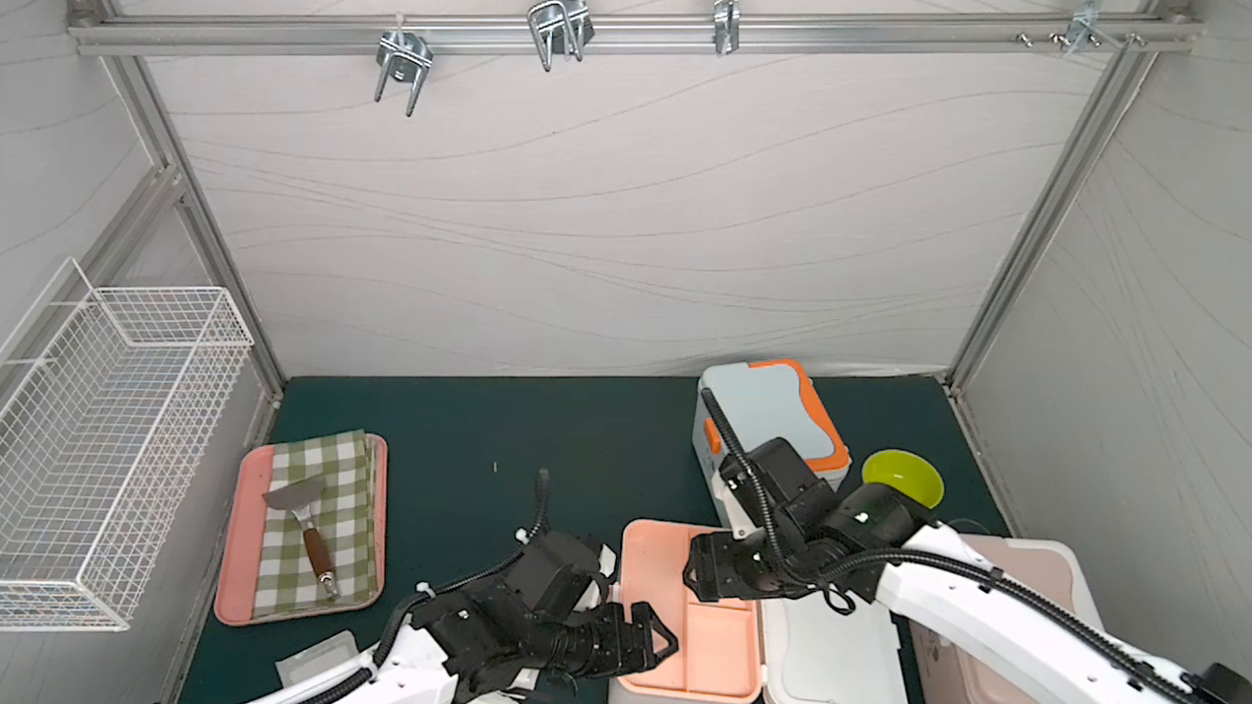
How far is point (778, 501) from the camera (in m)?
0.609
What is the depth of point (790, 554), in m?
0.583
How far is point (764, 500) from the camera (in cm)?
60.4
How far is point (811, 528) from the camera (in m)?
0.565
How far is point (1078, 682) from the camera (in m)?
0.448
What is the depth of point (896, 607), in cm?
52.6
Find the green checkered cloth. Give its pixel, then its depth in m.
(345, 515), 1.050 m
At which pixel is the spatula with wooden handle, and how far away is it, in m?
(308, 491), 1.082 m
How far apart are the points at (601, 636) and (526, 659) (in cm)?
11.3
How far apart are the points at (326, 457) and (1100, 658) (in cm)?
99.4
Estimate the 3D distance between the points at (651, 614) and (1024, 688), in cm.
32.8
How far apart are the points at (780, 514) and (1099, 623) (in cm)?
46.6
